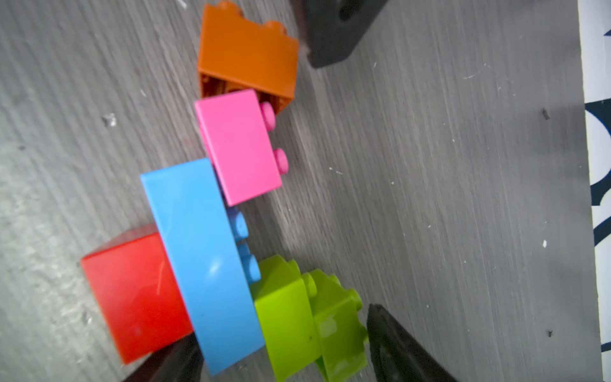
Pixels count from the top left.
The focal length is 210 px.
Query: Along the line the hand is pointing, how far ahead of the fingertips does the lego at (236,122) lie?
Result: 0.9cm
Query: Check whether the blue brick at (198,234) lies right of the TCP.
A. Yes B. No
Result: B.
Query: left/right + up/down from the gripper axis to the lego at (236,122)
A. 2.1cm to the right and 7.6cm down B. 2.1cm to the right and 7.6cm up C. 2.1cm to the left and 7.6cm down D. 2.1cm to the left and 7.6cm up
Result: D.
